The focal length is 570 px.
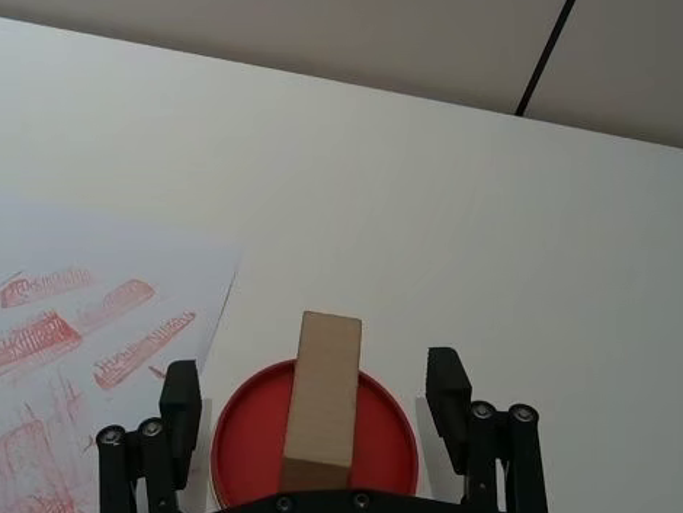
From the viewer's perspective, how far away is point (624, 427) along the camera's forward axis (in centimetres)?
22.5

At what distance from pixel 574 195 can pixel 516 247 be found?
0.164 ft

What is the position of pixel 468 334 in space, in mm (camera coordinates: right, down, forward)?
(51, 32, 240)

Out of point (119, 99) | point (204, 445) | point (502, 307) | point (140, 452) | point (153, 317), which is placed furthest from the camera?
point (119, 99)

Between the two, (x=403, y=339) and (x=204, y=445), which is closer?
(x=204, y=445)

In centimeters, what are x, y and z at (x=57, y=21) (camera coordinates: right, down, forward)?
(-18.6, -15.5, 35.4)

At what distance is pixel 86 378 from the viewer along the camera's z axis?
0.201 metres

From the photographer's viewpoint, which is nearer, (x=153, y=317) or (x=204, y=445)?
(x=204, y=445)

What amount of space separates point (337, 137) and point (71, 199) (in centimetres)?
13.4

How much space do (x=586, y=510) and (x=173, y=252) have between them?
0.594ft

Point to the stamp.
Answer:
(320,417)

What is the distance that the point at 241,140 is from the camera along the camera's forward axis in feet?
0.942

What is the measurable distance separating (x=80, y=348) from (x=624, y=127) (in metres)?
0.306

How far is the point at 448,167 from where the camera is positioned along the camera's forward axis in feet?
0.962

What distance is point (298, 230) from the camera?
0.258 m

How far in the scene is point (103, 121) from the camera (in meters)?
0.281

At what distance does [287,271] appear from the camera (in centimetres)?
24.5

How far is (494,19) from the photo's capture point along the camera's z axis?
301 millimetres
